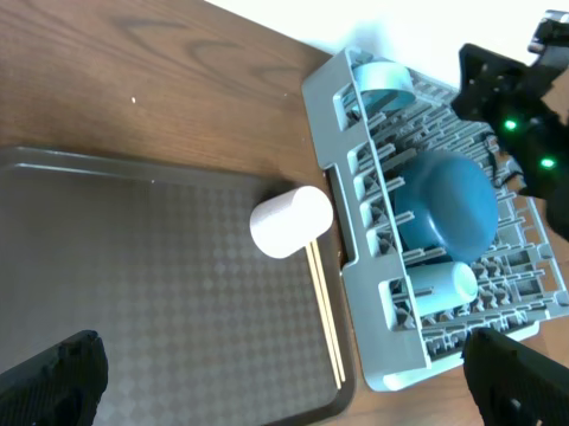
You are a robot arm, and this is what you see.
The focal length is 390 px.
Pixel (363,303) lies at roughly 51.4 cm from the camera.
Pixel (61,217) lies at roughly 35.9 cm from the camera.
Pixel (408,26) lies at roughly 68.1 cm from the camera.
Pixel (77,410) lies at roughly 8.4 cm from the camera.
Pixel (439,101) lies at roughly 75.1 cm from the camera.
